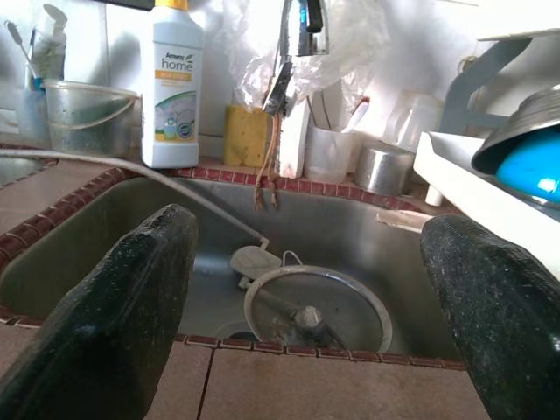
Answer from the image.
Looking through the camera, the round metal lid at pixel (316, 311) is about 45 cm away.
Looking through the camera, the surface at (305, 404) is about 17 cm away.
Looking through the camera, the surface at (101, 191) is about 42 cm away.
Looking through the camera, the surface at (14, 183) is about 38 cm away.
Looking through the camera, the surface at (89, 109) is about 44 cm away.
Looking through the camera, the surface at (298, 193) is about 52 cm away.
